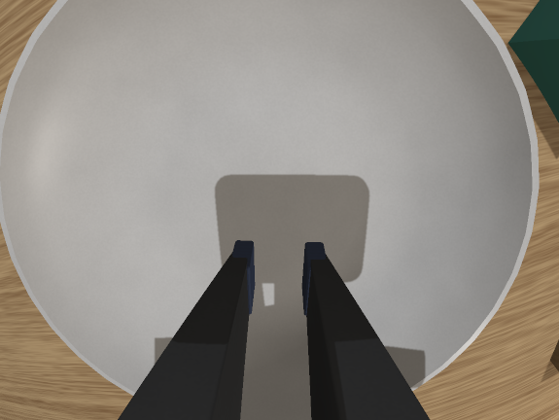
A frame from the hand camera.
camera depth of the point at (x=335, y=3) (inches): 2.9
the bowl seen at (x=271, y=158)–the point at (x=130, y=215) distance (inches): 2.2
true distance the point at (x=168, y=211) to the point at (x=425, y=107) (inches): 3.7
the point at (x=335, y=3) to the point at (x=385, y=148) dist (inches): 1.9
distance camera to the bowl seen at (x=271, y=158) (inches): 4.1
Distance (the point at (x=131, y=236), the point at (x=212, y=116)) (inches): 2.1
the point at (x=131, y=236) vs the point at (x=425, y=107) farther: point at (x=131, y=236)
